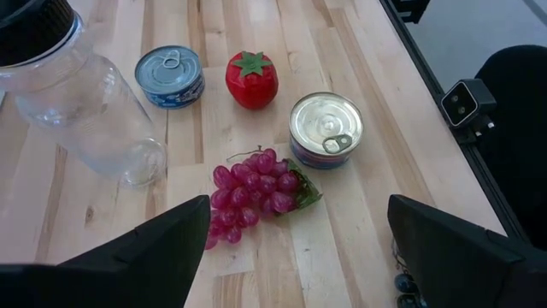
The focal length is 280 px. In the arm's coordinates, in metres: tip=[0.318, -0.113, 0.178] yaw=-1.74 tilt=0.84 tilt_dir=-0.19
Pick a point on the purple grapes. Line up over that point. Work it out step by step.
Purple grapes: pixel (252, 192)
Going straight down, the gripper lands at: (282, 266)
Error right in the picture: about -0.030 m
Error up in the picture: about 0.064 m
Picture right, in the arm's axes = (cos(yaw), sin(yaw)) = (cos(-1.74), sin(-1.74)) = (-0.168, -0.986)
Picture up, in the arm's axes = (-sin(yaw), cos(yaw)) = (0.986, -0.168)
Move = error right * picture right + error up * picture up = -0.030 * (-0.168, -0.986) + 0.064 * (0.986, -0.168) = (0.068, 0.019) m
Goal = tip + move = (0.318, -0.113) + (0.068, 0.019) = (0.386, -0.094) m
Distance to move = sqrt(0.068^2 + 0.019^2) = 0.071 m
Lined up before the move (within 0.02 m)? 0.071 >= 0.02, so no
